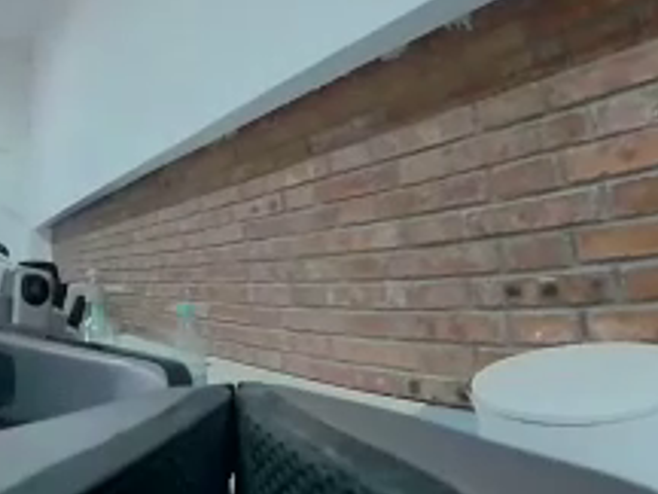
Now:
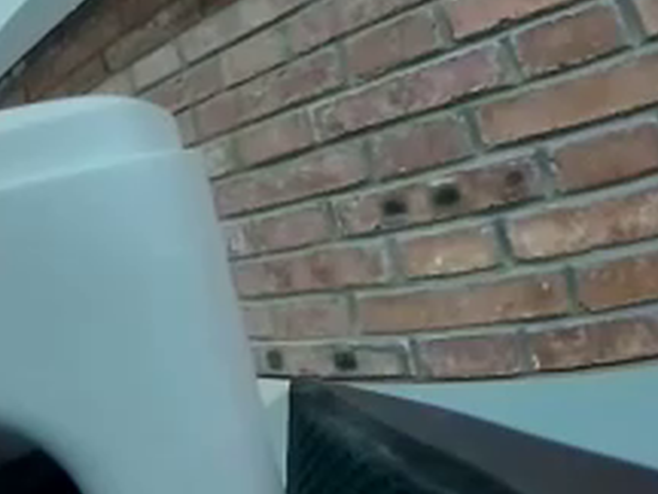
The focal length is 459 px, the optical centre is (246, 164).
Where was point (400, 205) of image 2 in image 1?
[517, 291]
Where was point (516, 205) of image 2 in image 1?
[595, 304]
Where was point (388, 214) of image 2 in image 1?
[508, 296]
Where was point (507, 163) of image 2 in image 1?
[592, 274]
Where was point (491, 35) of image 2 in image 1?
[593, 182]
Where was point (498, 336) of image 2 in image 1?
hidden
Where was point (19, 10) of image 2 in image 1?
[246, 103]
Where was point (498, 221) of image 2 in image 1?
[581, 312]
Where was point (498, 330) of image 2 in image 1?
hidden
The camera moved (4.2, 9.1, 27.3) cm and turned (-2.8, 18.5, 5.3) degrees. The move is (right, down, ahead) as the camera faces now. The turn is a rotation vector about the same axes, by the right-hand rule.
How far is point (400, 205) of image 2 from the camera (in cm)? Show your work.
In image 1: (517, 291)
Lens distortion: too large to triangulate
Depth by eye ≈ 49.8 cm
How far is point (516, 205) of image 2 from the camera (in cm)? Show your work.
In image 1: (595, 304)
Lens distortion: too large to triangulate
Depth by eye ≈ 42.3 cm
